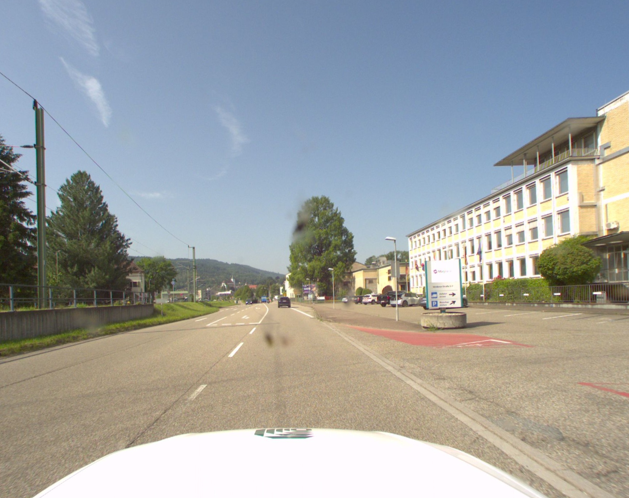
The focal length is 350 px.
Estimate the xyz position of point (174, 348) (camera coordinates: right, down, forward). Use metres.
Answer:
(-4.51, 3.12, 10.49)

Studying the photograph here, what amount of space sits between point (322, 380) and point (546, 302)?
25.8 metres

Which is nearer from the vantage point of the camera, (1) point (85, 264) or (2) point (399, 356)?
(2) point (399, 356)

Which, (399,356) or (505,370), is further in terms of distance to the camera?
(399,356)

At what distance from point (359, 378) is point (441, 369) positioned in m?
1.81

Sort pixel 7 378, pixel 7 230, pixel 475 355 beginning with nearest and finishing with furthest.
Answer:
pixel 7 378, pixel 475 355, pixel 7 230

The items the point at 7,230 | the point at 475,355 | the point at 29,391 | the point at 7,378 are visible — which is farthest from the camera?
the point at 7,230

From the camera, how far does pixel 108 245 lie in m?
54.0

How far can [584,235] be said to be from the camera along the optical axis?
31.0 metres

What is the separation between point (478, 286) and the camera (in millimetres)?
42257

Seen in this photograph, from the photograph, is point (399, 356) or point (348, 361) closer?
point (348, 361)

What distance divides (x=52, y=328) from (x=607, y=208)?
128 ft

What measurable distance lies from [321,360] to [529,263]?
1345 inches

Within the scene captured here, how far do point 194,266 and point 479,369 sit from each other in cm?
6031

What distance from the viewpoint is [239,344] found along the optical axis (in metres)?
11.1

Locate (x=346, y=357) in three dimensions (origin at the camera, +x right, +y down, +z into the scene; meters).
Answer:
(0.76, 2.74, 8.78)

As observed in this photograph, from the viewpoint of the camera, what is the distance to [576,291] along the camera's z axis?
27.9 metres

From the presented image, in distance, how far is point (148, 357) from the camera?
28.8ft

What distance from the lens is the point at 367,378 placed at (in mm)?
6266

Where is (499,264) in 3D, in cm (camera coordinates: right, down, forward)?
(1995, 196, 4093)

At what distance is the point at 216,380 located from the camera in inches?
245

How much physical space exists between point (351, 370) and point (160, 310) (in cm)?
2797

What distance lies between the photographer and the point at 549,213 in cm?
3398
